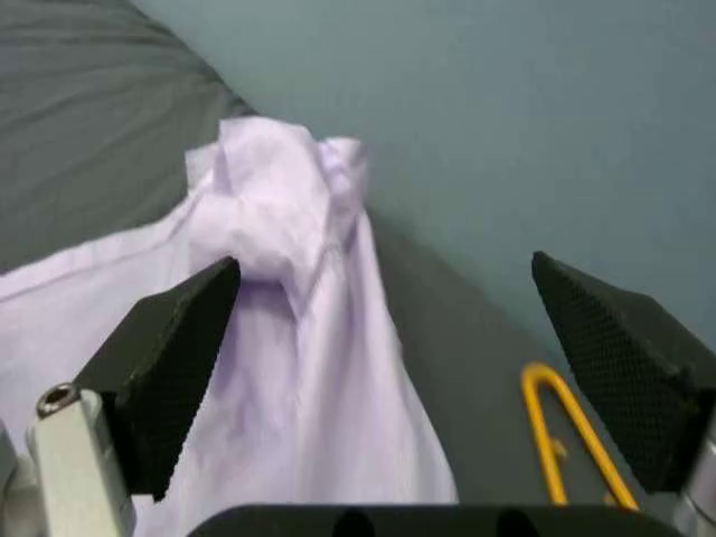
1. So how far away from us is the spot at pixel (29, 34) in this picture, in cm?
Approx. 59 cm.
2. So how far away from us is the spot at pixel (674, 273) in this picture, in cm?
Approx. 37 cm.
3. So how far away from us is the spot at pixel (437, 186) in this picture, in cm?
Approx. 52 cm.
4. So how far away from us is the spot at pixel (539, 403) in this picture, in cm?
Approx. 36 cm.
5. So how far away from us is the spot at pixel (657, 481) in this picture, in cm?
Approx. 8 cm.
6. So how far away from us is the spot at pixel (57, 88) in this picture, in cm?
Approx. 52 cm.
